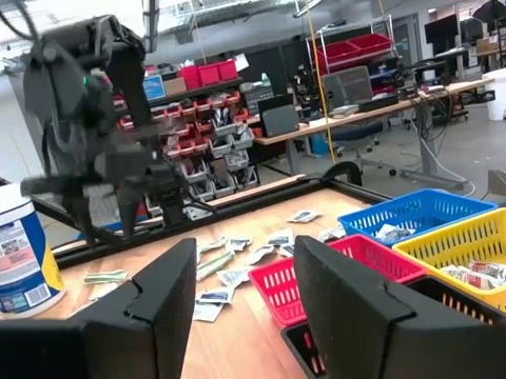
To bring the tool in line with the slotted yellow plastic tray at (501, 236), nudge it right.
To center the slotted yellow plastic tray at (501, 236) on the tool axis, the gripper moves 0.32 m to the right and 0.13 m down.
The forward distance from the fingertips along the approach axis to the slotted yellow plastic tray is 0.25 m.
